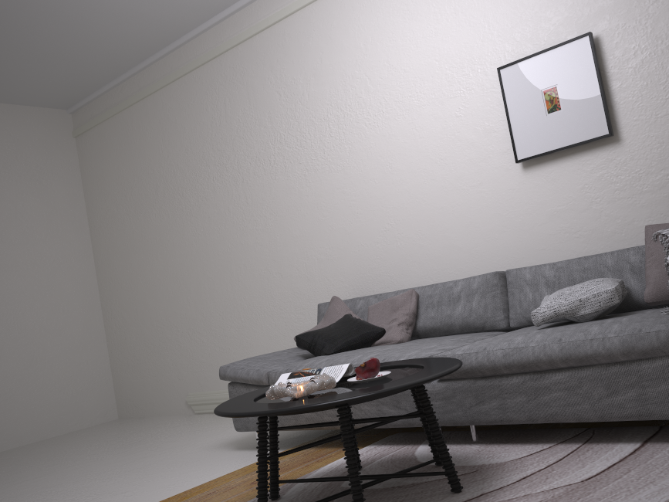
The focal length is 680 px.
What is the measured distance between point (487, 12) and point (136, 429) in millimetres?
4365

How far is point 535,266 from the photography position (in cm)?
364

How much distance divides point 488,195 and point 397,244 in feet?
2.52

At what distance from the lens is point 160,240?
6.41 m

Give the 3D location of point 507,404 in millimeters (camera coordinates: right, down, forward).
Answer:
(727, 645, 2840)

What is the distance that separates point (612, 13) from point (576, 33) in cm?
21

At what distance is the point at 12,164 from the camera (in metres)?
6.77

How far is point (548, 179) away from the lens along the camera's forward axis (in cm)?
385

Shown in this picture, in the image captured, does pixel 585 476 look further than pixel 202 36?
No

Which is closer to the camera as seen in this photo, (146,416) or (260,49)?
(260,49)

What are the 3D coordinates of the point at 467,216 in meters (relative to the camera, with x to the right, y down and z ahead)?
(0.83, -0.21, 4.23)

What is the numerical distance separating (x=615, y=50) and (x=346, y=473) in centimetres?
256

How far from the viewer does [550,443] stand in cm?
276

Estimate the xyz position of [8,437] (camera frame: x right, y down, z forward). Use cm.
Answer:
(-288, 165, 631)

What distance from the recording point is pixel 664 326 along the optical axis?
2437 millimetres

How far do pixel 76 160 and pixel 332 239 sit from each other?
11.8 feet

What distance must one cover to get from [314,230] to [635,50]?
8.32ft

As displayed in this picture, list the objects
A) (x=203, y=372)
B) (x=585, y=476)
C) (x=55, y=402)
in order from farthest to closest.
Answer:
1. (x=55, y=402)
2. (x=203, y=372)
3. (x=585, y=476)

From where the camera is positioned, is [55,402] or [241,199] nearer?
[241,199]

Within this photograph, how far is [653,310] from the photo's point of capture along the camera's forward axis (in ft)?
9.52

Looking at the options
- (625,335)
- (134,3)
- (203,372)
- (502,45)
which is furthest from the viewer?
(203,372)

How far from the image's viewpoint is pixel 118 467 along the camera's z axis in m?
4.32

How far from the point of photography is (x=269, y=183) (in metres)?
5.40
